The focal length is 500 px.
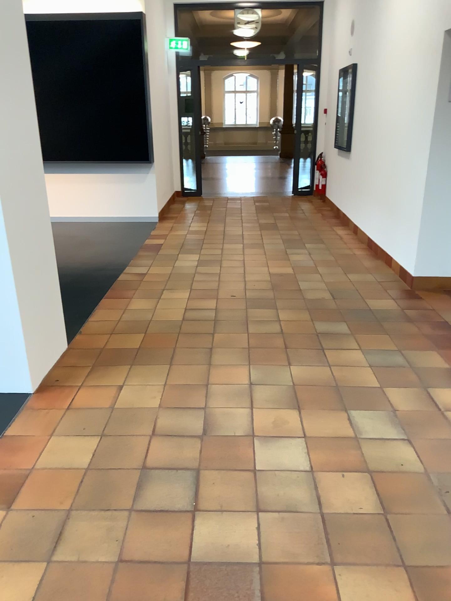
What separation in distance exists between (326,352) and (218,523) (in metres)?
1.65

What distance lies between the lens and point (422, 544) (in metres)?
1.84

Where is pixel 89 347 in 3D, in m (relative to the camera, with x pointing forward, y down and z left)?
(3.42, 0.37, 0.93)

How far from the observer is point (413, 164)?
4430 millimetres

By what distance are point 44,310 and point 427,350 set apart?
250cm

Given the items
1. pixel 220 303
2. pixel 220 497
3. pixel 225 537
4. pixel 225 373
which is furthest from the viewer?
pixel 220 303

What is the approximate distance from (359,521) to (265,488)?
397 millimetres

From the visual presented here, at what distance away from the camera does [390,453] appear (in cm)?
233

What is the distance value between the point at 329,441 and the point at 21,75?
2433mm

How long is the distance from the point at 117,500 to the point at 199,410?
0.73m

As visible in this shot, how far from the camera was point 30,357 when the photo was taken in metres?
2.83

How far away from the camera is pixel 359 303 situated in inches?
165

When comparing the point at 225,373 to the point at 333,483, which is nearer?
the point at 333,483

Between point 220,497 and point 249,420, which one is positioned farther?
point 249,420

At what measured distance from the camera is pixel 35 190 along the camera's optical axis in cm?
275

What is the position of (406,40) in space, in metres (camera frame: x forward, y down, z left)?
(4.66, -2.37, -1.70)

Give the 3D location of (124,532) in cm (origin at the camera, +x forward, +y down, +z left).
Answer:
(189, 90, 38)

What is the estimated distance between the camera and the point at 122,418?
2.62 m

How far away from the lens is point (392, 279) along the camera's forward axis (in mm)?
4723

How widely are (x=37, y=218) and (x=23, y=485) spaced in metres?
1.42

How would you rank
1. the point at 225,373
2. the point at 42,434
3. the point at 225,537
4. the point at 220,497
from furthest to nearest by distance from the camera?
the point at 225,373 > the point at 42,434 > the point at 220,497 > the point at 225,537

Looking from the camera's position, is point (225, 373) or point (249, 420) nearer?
point (249, 420)

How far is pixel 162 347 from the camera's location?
341 cm
